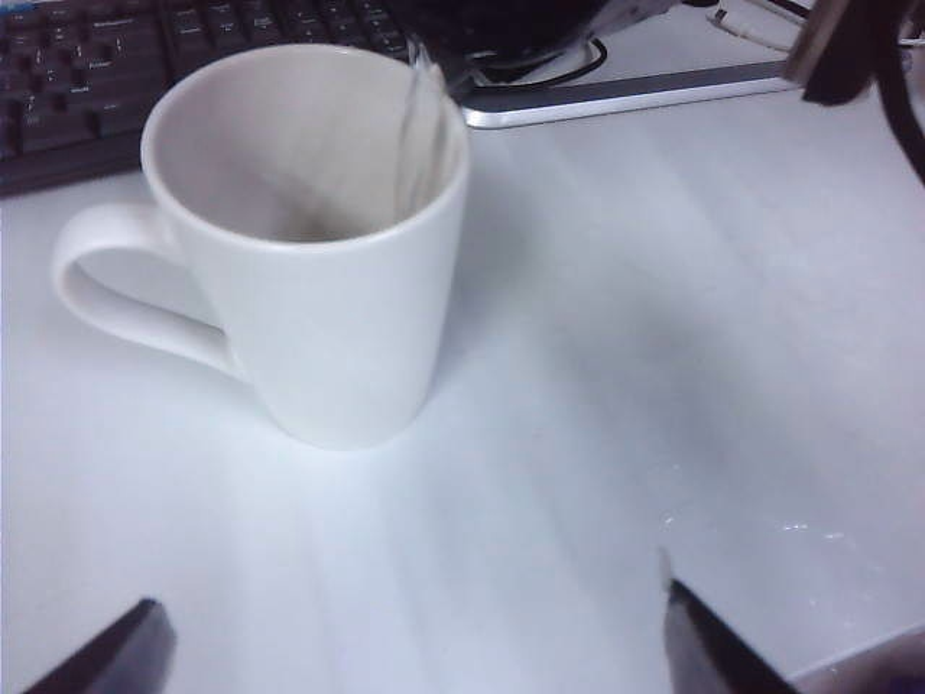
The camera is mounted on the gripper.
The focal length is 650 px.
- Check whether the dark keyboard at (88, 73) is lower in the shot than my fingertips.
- No.
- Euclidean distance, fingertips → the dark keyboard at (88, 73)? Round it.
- 14 in.
